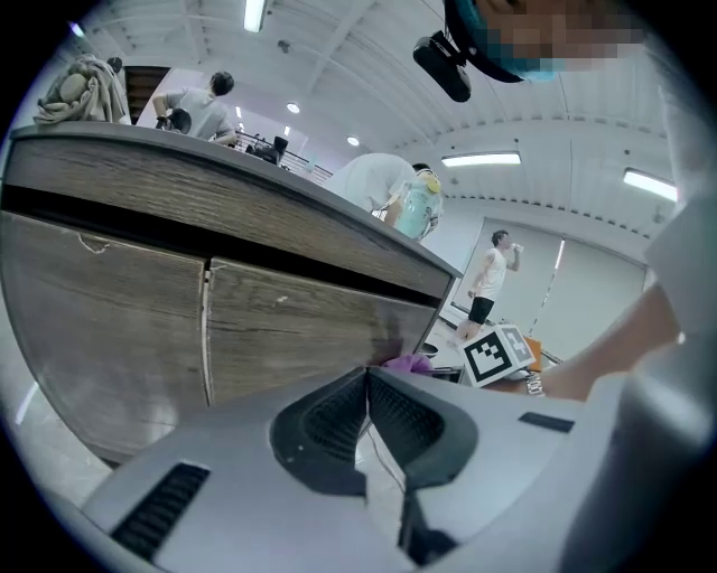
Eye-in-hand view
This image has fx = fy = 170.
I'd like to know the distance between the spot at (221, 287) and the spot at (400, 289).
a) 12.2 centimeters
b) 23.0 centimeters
b)
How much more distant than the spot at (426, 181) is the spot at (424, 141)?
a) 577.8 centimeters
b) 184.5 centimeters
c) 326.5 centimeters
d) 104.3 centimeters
b)
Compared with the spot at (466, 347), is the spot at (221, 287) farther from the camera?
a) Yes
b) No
b)
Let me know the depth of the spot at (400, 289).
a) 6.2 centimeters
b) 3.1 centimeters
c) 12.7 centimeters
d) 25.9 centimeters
d)
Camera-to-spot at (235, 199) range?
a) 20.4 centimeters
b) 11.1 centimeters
b)
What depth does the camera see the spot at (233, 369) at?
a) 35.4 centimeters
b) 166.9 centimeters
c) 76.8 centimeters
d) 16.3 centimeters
d)
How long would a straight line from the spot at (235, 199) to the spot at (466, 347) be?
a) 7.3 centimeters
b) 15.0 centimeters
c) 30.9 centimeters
c)
